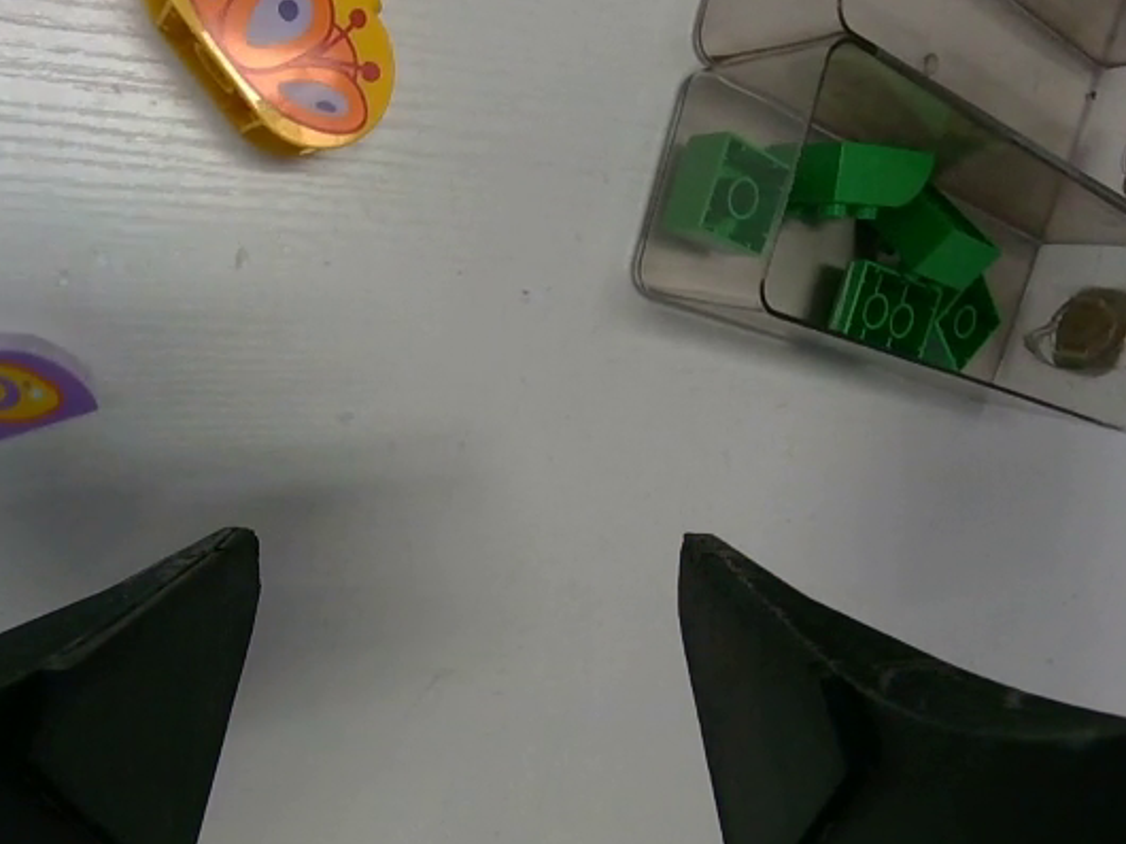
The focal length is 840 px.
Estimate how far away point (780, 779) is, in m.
0.095
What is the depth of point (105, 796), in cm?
9.4
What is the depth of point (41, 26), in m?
0.194
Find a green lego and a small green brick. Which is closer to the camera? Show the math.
Green lego: at (729, 183), depth ~ 25.0 cm
Small green brick: at (884, 309), depth ~ 31.4 cm
Compare the depths: 25.0 < 31.4
Closer: green lego
